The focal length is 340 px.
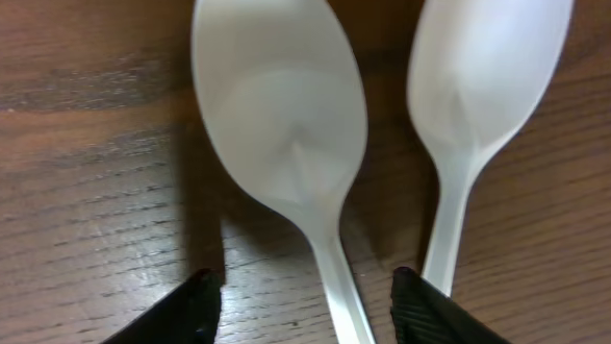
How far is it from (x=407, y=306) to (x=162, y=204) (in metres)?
0.071

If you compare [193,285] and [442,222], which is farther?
[442,222]

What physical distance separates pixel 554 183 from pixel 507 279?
3.5 cm

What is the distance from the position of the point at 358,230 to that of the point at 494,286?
0.054 metres

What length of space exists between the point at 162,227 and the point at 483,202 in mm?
97

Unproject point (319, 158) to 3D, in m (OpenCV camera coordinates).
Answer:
(0.003, -0.003, 0.087)

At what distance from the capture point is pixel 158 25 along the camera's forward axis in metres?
0.082

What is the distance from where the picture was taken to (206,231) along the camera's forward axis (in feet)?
0.319

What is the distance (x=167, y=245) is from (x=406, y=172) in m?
0.073

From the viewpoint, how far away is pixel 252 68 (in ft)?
0.261

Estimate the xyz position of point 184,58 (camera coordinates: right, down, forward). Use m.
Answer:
(-0.031, -0.029, 0.084)

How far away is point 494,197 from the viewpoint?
0.106 metres

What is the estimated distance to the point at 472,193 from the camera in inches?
4.11

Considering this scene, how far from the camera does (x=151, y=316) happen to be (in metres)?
0.066

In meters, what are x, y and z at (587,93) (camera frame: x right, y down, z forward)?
(0.083, -0.023, 0.100)

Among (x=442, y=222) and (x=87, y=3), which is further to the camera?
(x=442, y=222)

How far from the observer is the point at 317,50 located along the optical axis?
81mm

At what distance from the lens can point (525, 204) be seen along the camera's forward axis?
4.23 inches

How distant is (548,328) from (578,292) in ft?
0.055

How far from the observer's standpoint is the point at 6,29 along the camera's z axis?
78mm
